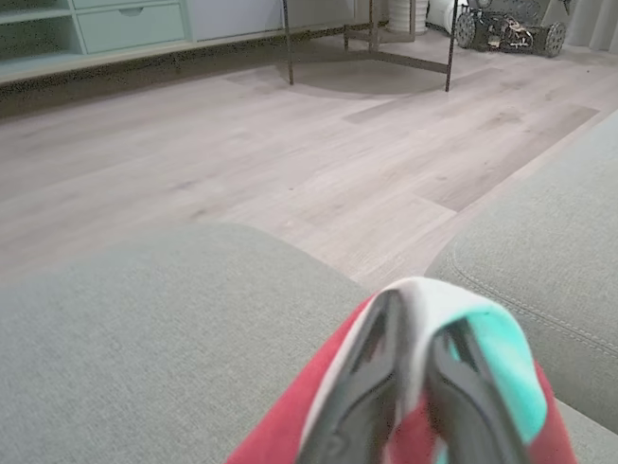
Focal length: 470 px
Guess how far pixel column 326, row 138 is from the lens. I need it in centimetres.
167.8 centimetres or so.

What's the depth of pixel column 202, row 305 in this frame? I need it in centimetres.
It's roughly 40.1 centimetres from the lens.

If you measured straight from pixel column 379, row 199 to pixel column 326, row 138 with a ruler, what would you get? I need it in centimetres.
That's roughly 46.5 centimetres.

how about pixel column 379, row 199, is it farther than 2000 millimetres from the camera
no

